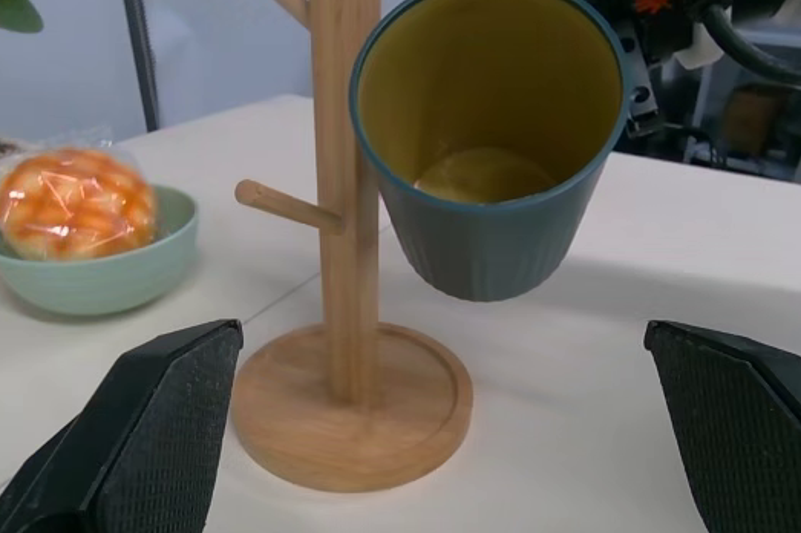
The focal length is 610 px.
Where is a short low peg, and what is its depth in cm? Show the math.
Pixel: (277, 202)
Endpoints: (235, 188), (342, 225)
Apparent span = sqrt((342 - 235)^2 + (225 - 188)^2) = 113 px
Actual span: about 4.6 cm
Distance from the camera = focal length * actual span / apparent span = 610 * 4.6 / 113 = 24.8 cm
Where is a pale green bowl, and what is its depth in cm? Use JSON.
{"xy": [92, 259], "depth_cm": 36.3}
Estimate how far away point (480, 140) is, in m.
0.245
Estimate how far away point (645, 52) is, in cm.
23.6
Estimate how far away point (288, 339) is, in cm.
34.3
